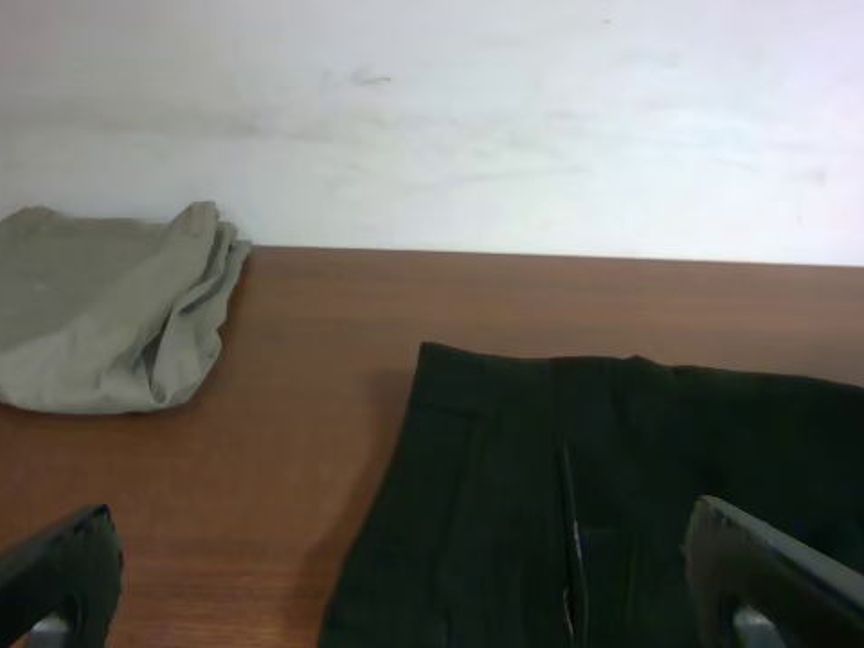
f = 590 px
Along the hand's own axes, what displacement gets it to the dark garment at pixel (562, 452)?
Right: 9.6 centimeters, down: 15.6 centimeters and forward: 21.8 centimeters
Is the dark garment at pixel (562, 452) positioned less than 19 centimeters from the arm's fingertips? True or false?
False
